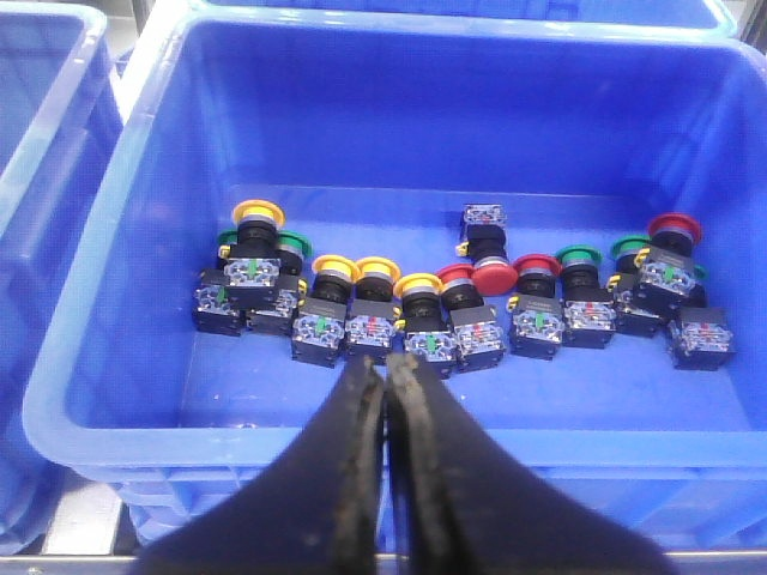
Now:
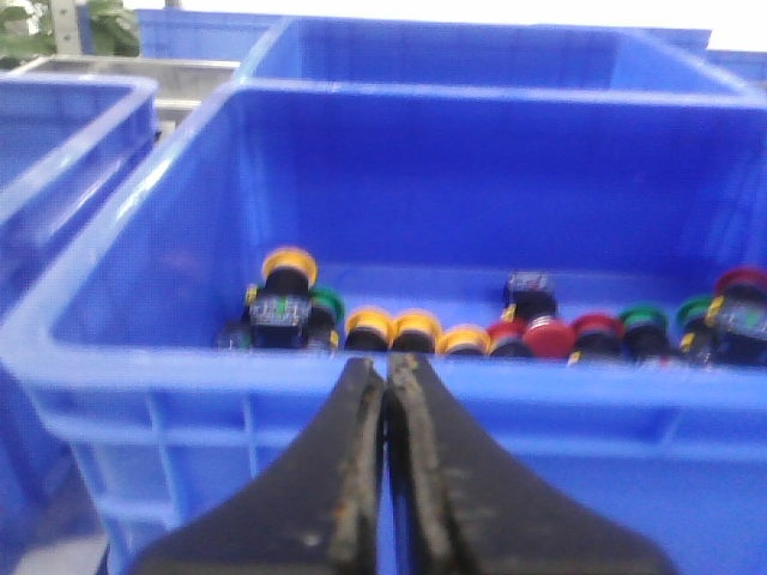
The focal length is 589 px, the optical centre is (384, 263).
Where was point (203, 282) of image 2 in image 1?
[177, 247]
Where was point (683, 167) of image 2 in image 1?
[642, 103]
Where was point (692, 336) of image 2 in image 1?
[618, 277]
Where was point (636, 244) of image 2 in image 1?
[589, 169]
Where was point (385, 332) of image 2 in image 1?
[349, 275]
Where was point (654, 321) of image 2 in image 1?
[589, 259]
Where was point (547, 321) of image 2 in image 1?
[495, 261]
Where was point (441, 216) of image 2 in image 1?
[405, 144]
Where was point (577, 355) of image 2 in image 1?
[516, 299]
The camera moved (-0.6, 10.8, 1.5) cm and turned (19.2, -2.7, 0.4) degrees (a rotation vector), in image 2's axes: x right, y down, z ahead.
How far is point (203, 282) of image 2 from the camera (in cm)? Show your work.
Match in image 1: (177, 247)
Lens distortion: small
Without the rotation = (177, 247) rotated by (-19.2, 2.7, -0.4) degrees = (199, 450)
Parallax in y = 450 − 282 = 168 px
Pixels from centre = 450 − 263 = 187 px
Depth = (focal length × move down − pixels from centre × move ahead) / parallax = (589 × 10.8 − 187 × 1.5) / 168 = (6361.2 − 280.5) / 168 = 6080.7 / 168 = 36.2 cm
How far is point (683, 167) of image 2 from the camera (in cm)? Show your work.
Match in image 1: (642, 103)
Lens distortion: small
Without the rotation = (642, 103) rotated by (-19.2, 2.7, -0.4) degrees = (666, 301)
Parallax in y = 301 − 167 = 134 px
Pixels from centre = 301 − 263 = 38 px
Depth = (focal length × move down − pixels from centre × move ahead) / parallax = (589 × 10.8 − 38 × 1.5) / 134 = (6361.2 − 57) / 134 = 6304.2 / 134 = 47.0 cm
